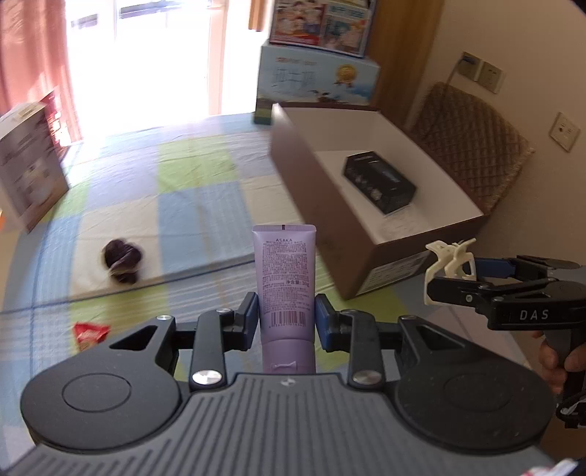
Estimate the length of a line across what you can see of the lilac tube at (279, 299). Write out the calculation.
True span: about 2.8 cm
Edge pixels: (259, 299), (314, 299)
Span in pixels = 314 - 259 = 55 px
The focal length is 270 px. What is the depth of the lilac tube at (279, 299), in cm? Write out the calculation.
Distance from the camera = focal length * true span / span in pixels = 270 * 2.8 / 55 = 13.7 cm
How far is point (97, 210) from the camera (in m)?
0.377
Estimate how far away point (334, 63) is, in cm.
50.7
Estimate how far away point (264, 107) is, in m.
0.591
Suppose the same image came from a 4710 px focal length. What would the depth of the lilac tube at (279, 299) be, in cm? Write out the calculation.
Distance from the camera = focal length * true span / span in pixels = 4710 * 2.8 / 55 = 239.8 cm
